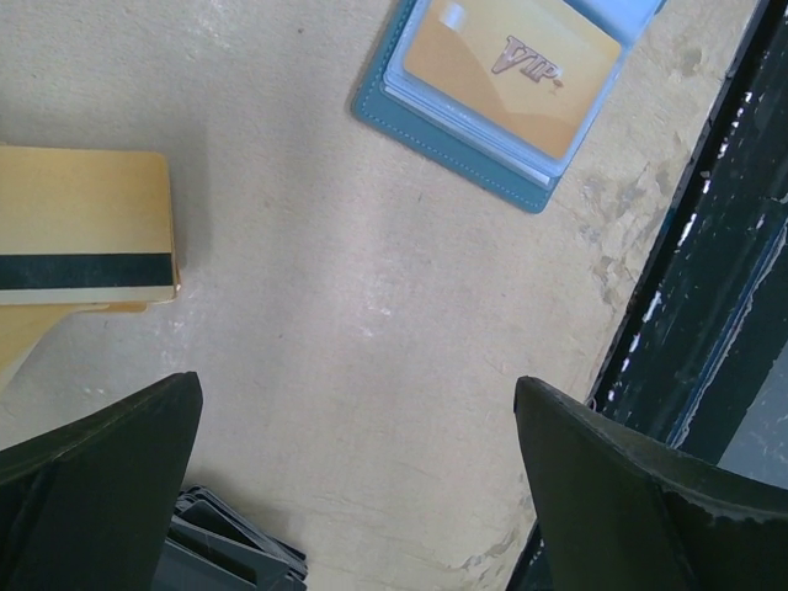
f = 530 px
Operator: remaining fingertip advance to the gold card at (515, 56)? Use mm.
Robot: around 136 mm
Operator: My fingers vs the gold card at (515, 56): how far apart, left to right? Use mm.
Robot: 62 mm to the right
